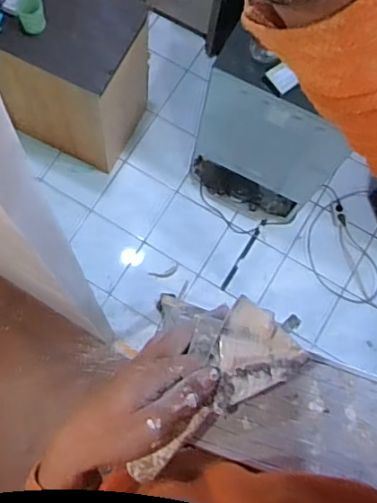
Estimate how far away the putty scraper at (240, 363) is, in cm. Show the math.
Edge pixels: (127, 472), (299, 344)
Physical size ≈ 17.0 cm
Size in the image = sqrt((299 - 127)^2 + (472 - 344)^2) = 214 px
Focal length ≈ 530 px
Depth = focal length * physical size / size in the image = 530 * 17.0 / 214 = 42.1 cm
